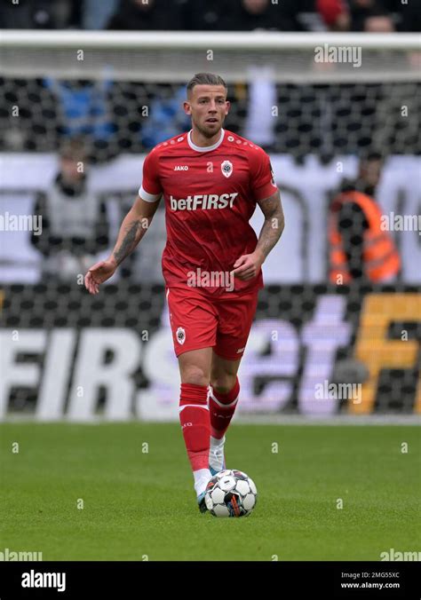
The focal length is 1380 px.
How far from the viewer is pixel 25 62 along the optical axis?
1498cm

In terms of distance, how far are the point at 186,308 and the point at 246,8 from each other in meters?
9.89

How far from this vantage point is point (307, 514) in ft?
26.2

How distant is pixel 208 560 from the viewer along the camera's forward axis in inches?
245

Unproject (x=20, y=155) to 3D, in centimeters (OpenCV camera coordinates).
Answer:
(-211, -160, 1537)

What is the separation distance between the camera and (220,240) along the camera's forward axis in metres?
8.53

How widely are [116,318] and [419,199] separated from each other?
3.58 meters

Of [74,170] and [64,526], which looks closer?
[64,526]

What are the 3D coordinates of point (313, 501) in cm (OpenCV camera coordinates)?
(65, 127, 871)

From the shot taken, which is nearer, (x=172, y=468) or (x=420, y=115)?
(x=172, y=468)

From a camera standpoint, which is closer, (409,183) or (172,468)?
(172,468)

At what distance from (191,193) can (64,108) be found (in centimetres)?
796

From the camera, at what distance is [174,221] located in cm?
854

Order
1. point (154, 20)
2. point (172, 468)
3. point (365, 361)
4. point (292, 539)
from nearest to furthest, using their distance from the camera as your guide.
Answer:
1. point (292, 539)
2. point (172, 468)
3. point (365, 361)
4. point (154, 20)

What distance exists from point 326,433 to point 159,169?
5.65m

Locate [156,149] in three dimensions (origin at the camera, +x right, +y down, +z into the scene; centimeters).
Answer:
(-33, -93, 852)

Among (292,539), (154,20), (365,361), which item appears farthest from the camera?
(154,20)

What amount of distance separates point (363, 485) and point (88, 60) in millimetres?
7006

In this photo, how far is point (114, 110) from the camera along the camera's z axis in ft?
52.6

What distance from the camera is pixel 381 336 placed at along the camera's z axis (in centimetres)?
1469

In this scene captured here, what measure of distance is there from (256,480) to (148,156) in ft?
8.96

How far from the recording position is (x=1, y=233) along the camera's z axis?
1524cm

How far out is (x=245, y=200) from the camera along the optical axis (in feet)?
28.0
